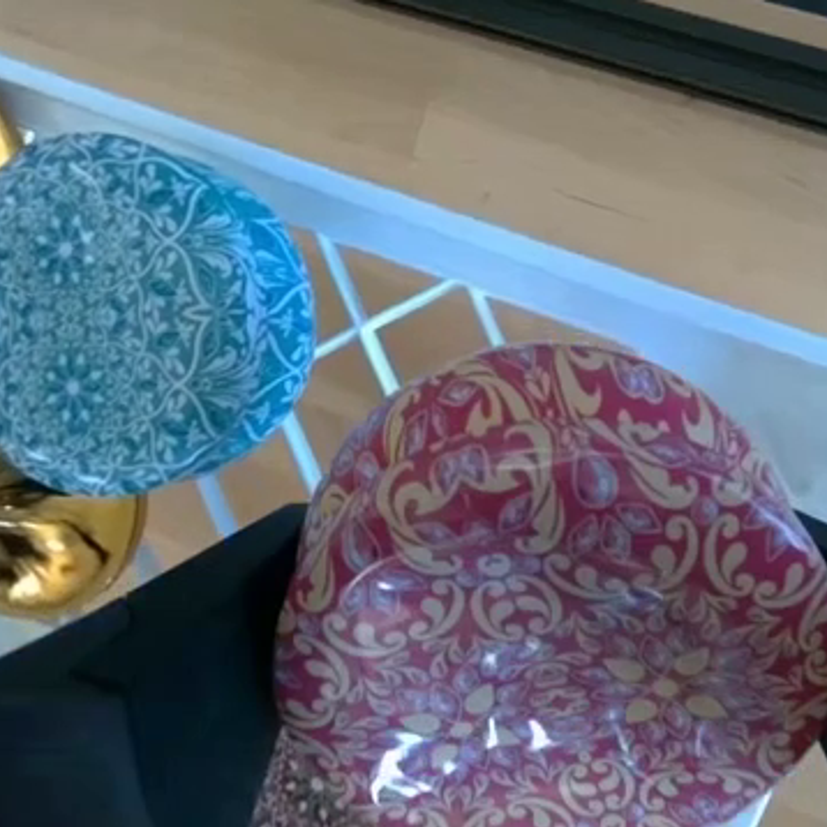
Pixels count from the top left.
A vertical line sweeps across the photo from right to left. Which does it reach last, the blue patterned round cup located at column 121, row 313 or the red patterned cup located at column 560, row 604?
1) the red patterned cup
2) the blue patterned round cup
2) the blue patterned round cup
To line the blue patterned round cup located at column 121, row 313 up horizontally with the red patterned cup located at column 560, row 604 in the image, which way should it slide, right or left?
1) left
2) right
2) right
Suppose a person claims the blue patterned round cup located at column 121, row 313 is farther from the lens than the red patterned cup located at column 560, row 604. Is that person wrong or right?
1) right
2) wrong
1) right
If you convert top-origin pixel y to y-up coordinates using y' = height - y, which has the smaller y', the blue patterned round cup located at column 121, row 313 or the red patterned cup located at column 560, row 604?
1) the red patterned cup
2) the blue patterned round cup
1) the red patterned cup
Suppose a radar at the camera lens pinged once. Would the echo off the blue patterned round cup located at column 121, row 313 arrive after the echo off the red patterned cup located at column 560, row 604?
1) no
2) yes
2) yes
